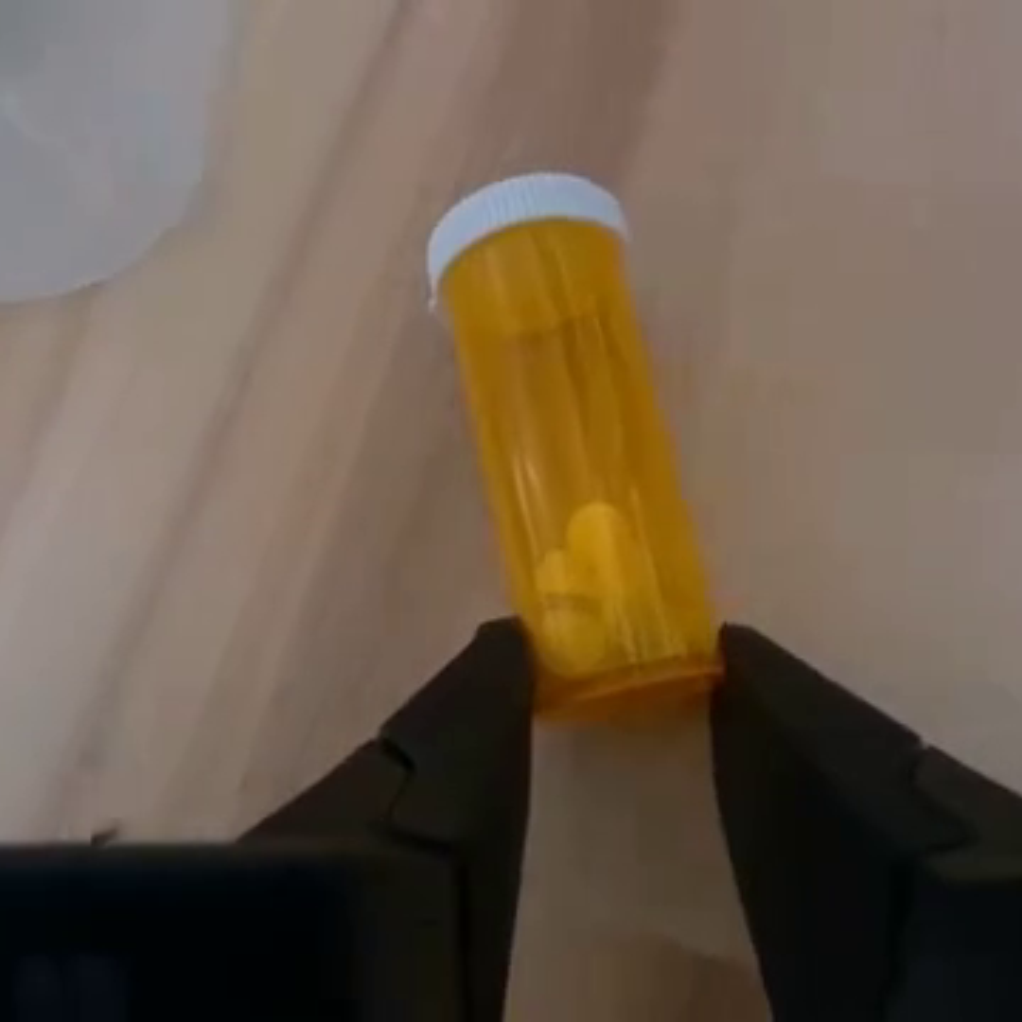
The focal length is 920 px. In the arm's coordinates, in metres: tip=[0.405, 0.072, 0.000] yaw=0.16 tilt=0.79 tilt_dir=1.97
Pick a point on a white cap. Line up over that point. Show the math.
White cap: pixel (535, 197)
Going straight down, the gripper lands at: (636, 678)
Gap right in the picture ≈ -0.007 m
Gap up in the picture ≈ 0.055 m
Picture right, in the arm's axes = (cos(yaw), sin(yaw)) = (cos(0.16), sin(0.16)) = (0.987, 0.159)
Picture up, in the arm's axes = (-sin(yaw), cos(yaw)) = (-0.159, 0.987)
Move = gap right × picture right + gap up × picture up = -0.007 × (0.987, 0.159) + 0.055 × (-0.159, 0.987) = (-0.016, 0.053) m
New position = tip + move = (0.405, 0.072) + (-0.016, 0.053) = (0.389, 0.125) m
Length of the move = √((-0.016)² + 0.053²) = 0.055 m
Lined up to begin with (within 0.02 m)? 0.055 ≥ 0.02, so no
